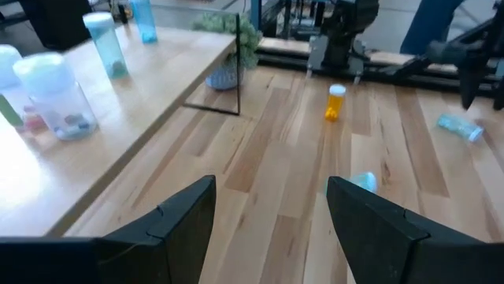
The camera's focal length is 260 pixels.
If you cut the photo vertically between the white cap seen at x=98, y=19 and the orange bottle seen at x=336, y=90, would the orange bottle seen at x=336, y=90 be on the right-hand piece?
A. no
B. yes
B
Is the x-value of the white cap seen at x=98, y=19 larger than that of the orange bottle seen at x=336, y=90 in the image?
A. no
B. yes
A
With only the camera's flash as light, would the orange bottle seen at x=336, y=90 receive more flash light than the white cap seen at x=98, y=19?
A. yes
B. no
B
Advising a photographer using on-camera flash on two matching objects: which risks being underexposed, the orange bottle seen at x=336, y=90 or the white cap seen at x=98, y=19?
A. the orange bottle
B. the white cap
A
